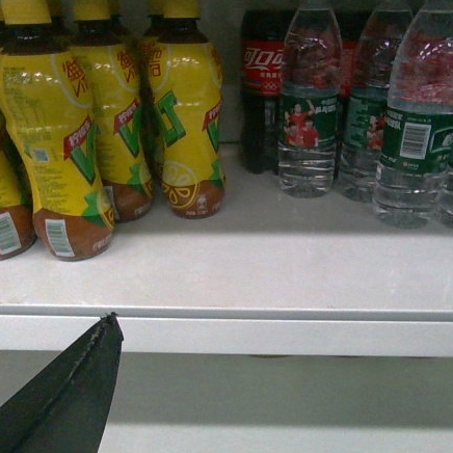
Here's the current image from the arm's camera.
forward gap from the gripper tips along the tool axis to the bottle at <431, 65> ... 298 mm.
end effector aim correction toward the bottle at <431, 65> ... 144 mm to the right / 20 mm up.
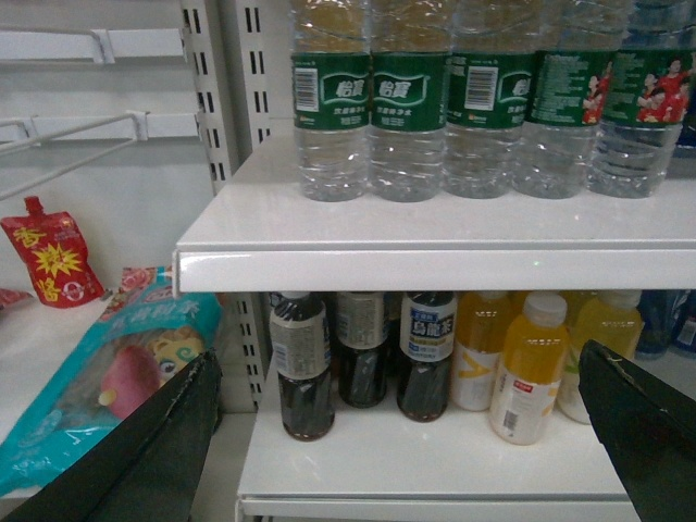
forward gap from the gripper tips along the tool axis to the bottle at <330, 29> ... 288 mm.
end effector aim correction toward the bottle at <330, 29> ... 26 mm to the left / 62 mm up.
